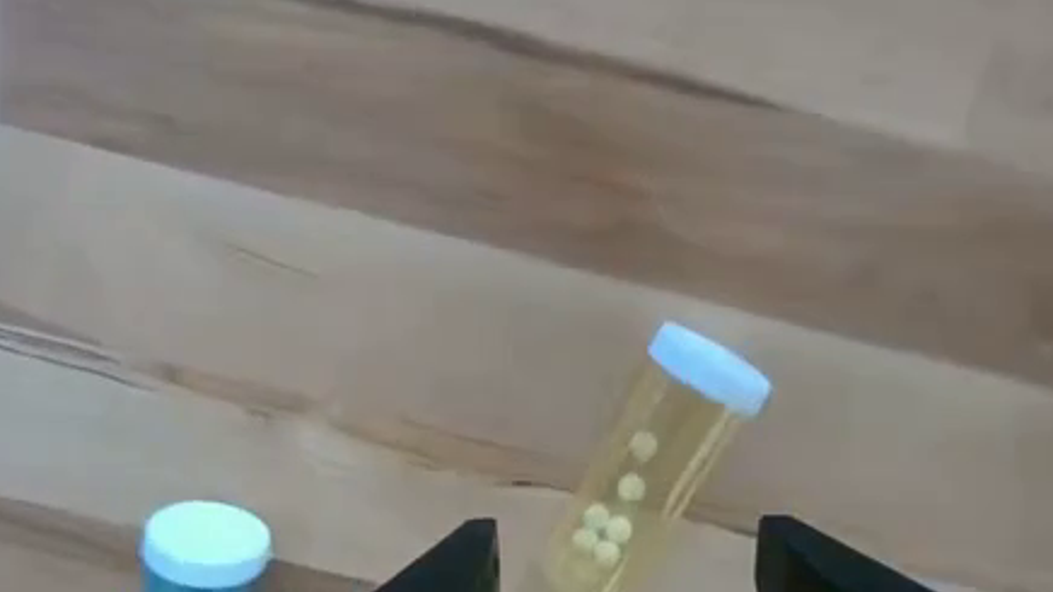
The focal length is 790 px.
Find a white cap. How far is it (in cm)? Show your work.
Pixel: (204, 549)
Edge pixels: (141, 544), (269, 544)
Apparent size = 269 - 141 = 128 px
Physical size ≈ 2.9 cm
Distance = focal length * physical size / apparent size = 790 * 2.9 / 128 = 17.9 cm
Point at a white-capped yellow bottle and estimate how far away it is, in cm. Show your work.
Pixel: (699, 390)
Edge pixels: (599, 450), (692, 497)
Apparent size = sqrt((692 - 599)^2 + (497 - 450)^2) = 104 px
Physical size ≈ 2.6 cm
Distance = focal length * physical size / apparent size = 790 * 2.6 / 104 = 19.8 cm
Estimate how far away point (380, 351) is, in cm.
18.5
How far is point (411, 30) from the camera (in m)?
0.165
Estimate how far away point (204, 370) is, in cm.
18.7
